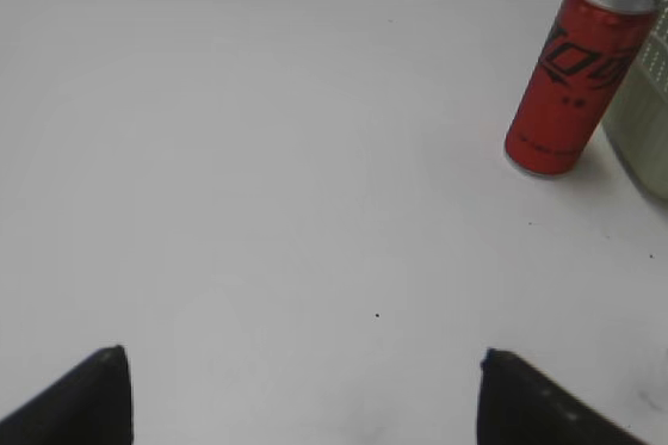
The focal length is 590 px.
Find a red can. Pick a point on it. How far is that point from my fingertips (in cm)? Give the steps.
Where the fingertips would meet: pixel (300, 388), depth ≈ 12.0 cm
Red can: pixel (573, 74), depth ≈ 40.6 cm
Forward = object depth - fingertip depth = 40.6 - 12.0 = 28.6 cm
Right of the fingertips ≈ 19.2 cm
Down from the fingertips ≈ -14.1 cm
Total distance = √(forward² + right² + down²) = √(28.6² + 19.2² + (-14.1)²) = 37.2 cm
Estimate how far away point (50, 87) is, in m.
0.53
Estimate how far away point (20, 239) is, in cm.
41.8
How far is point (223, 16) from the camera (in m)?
0.60
